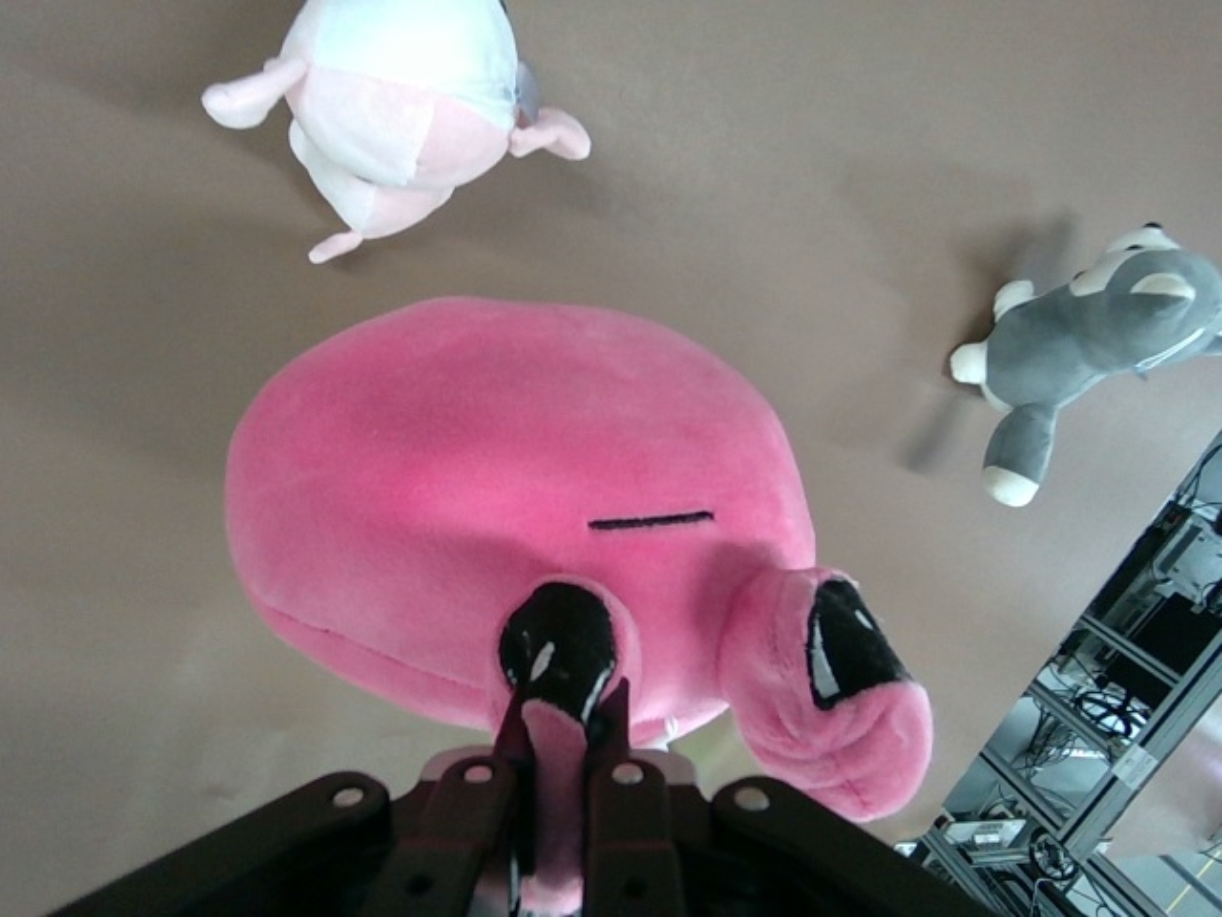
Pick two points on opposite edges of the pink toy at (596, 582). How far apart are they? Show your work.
Real span ≈ 11.2 cm
Edge pixels: (385, 697), (796, 475)
Span in the image = √((796 - 385)² + (697 - 475)²) = 467 px
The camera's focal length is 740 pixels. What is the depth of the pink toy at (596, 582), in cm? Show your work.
Distance = focal length · real span / span in the image = 740 · 11.2 / 467 = 17.7 cm
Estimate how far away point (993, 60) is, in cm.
60.3
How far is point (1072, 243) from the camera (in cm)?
73.2
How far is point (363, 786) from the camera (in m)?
0.112
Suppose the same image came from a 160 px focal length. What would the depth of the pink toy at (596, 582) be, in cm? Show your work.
Distance = focal length · real span / span in the image = 160 · 11.2 / 467 = 3.8 cm
